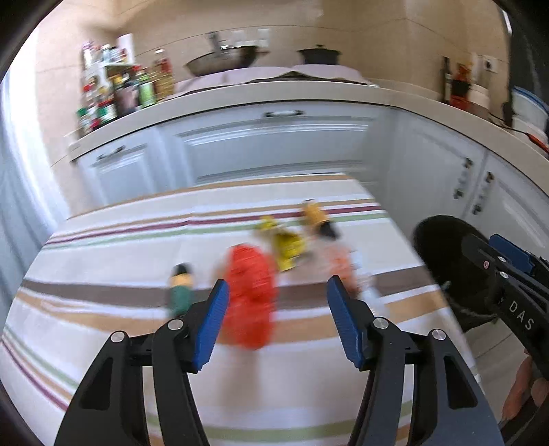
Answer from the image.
Prompt: Estimate the distance between the camera and point <284, 321>.
Response: 17.5 centimetres

Prompt: Estimate the camera's range to point <337, 204>.
Response: 31.1 centimetres

Prompt: Checking: how far is point <216, 213> from my camera right now?
Response: 31.1 centimetres

Prompt: Out of point <178, 339> and point <440, 138>, which one is the farther away?
Response: point <440, 138>

Prompt: Tell me if point <175, 221> is farther away than point <389, 85>. (yes/no)
Response: no

Prompt: How far from point <178, 339> is point <440, 138>?
Response: 69.0 centimetres

